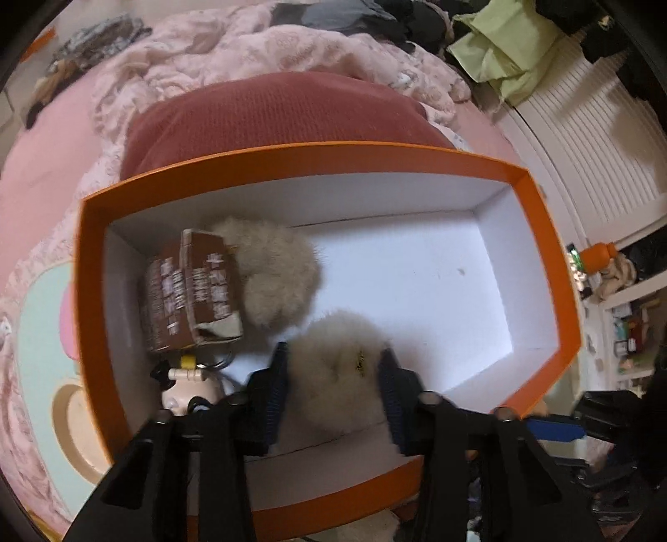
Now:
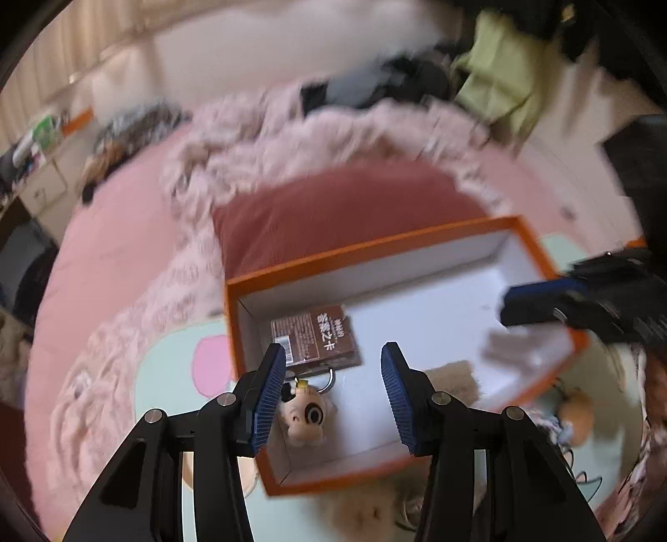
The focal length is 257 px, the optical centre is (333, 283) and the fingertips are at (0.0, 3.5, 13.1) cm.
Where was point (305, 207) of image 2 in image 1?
[221, 103]
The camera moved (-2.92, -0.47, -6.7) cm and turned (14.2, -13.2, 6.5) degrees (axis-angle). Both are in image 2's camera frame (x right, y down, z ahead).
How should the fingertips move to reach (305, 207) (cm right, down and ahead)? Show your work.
Same point in image 1: (221, 103)
Lens distortion: too large to triangulate
Depth ~ 24.8 cm
Right of the camera ~ -2.7 cm
Down from the camera ~ -7.6 cm
Offset = (right, down, depth) - fingertips = (-2.7, -7.6, 24.8) - (0.0, 3.5, 13.1) = (-2.7, -11.1, 11.7) cm
Would the fingertips close on that exact spot? no
